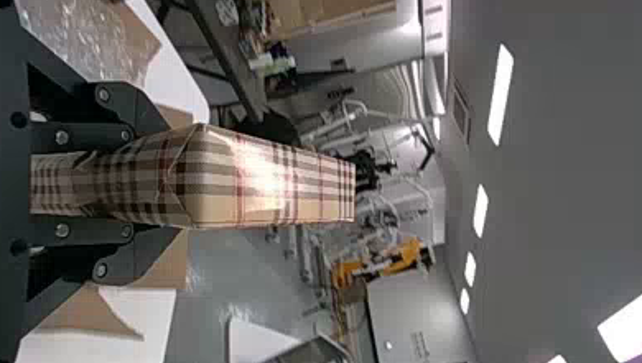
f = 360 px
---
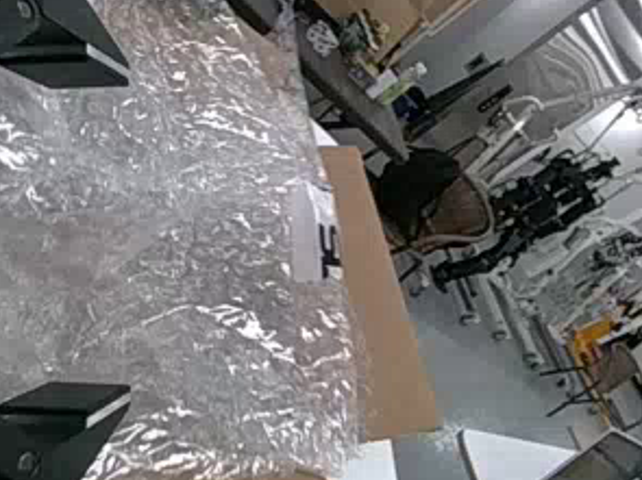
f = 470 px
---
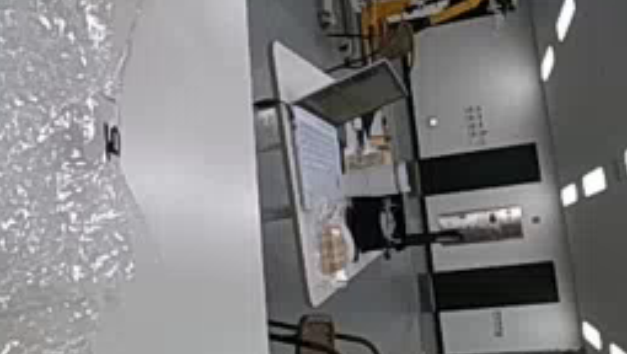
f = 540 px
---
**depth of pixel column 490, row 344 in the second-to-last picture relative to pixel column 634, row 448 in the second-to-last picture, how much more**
2.8 m.

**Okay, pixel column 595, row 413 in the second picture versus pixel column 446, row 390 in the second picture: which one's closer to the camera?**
Pixel column 446, row 390 in the second picture.

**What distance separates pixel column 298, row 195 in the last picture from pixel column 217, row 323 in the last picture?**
0.7 m.

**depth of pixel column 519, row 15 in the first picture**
3.2 m.

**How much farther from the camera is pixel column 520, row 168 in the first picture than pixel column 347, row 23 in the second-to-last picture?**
2.2 m.

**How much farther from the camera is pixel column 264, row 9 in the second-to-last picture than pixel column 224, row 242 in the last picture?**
0.6 m.

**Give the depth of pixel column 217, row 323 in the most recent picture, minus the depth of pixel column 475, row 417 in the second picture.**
-2.2 m.

